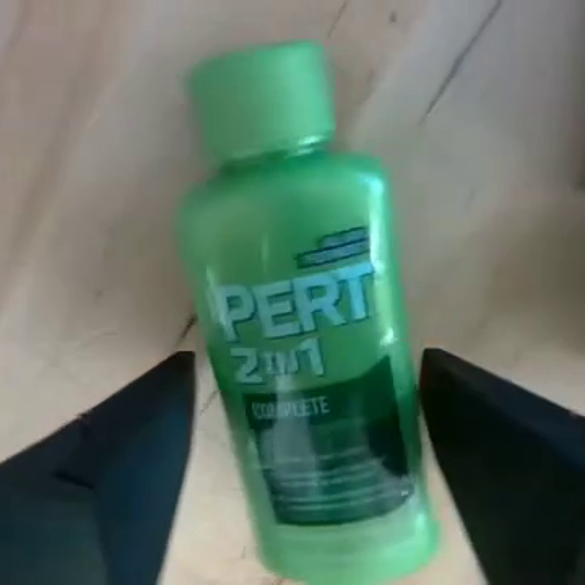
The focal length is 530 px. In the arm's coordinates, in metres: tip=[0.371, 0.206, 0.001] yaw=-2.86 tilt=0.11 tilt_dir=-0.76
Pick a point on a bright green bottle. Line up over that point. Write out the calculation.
Bright green bottle: at (303, 309)
Where the gripper would land: (324, 384)
Offset right in the image ≈ -0.005 m
Offset up in the image ≈ 0.021 m
Image right, in the arm's axes = (cos(yaw), sin(yaw)) = (cos(-2.86), sin(-2.86)) = (-0.961, -0.278)
Image up, in the arm's axes = (-sin(yaw), cos(yaw)) = (0.278, -0.961)
Move = offset right × image right + offset up × image up = -0.005 × (-0.961, -0.278) + 0.021 × (0.278, -0.961) = (0.011, -0.019) m
New position = tip + move = (0.371, 0.206) + (0.011, -0.019) = (0.382, 0.187) m
Distance to move = √(0.011² + (-0.019)²) = 0.022 m
Lined up before moving (within 0.02 m)? 0.022 ≥ 0.02, so no
